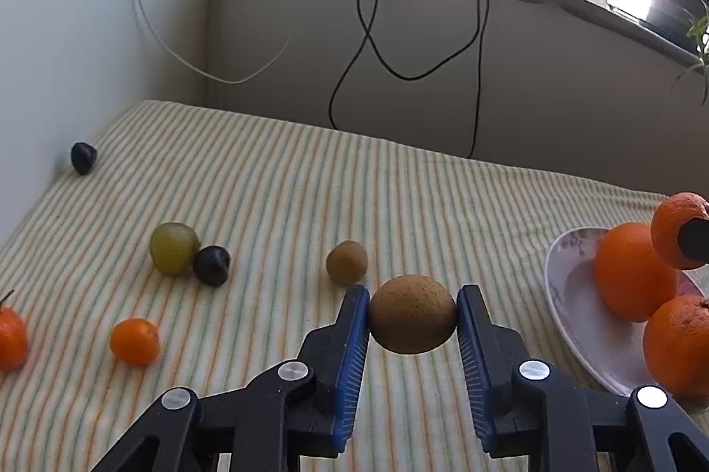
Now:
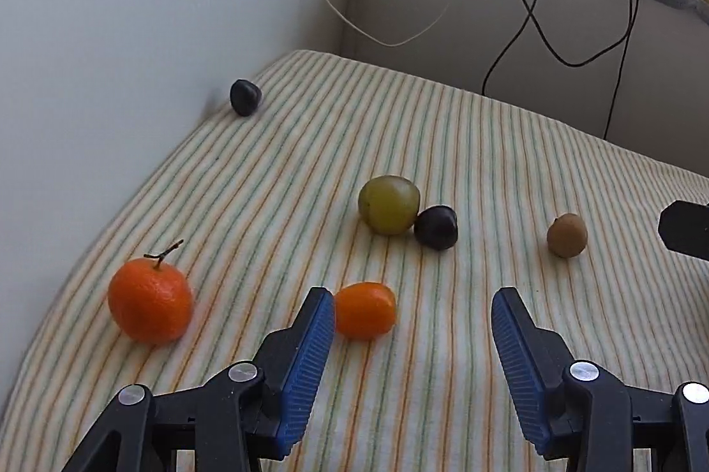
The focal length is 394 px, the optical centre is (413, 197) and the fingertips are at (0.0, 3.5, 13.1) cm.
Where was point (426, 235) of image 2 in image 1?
[201, 274]
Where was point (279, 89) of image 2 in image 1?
[115, 145]
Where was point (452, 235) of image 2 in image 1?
[220, 272]
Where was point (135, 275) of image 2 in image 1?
out of view
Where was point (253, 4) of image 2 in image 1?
[88, 70]
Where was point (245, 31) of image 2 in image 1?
[83, 96]
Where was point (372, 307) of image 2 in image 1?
[134, 339]
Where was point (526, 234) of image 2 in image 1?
[309, 263]
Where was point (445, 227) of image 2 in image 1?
[213, 266]
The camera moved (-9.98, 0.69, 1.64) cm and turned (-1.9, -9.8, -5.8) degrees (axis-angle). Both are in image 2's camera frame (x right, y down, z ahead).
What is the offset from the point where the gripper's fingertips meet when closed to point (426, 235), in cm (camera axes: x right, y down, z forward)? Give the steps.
In image 1: (201, 274)
Lens distortion: too large to triangulate
Estimated depth: about 20.9 cm
Right of the camera = (x - centre x) * depth / focal length = (426 - 413) * 20.9 / 394 = 0.7 cm
Down from the camera = (y - centre y) * depth / focal length = (235 - 197) * 20.9 / 394 = 2.0 cm
Offset = (right, down, depth) - fingertips = (0.7, 2.0, 20.9) - (0.0, 3.5, 13.1) = (0.7, -1.5, 7.8) cm
Between the fingers? no
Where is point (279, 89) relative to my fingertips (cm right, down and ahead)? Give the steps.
In image 1: (115, 145)
Lens distortion: too large to triangulate
Estimated depth: about 29.7 cm
Right of the camera: about -10.8 cm
Down from the camera: about -8.7 cm
Offset = (right, down, depth) - fingertips = (-10.8, -8.7, 29.7) - (0.0, 3.5, 13.1) = (-10.8, -12.2, 16.6) cm
Between the fingers? no
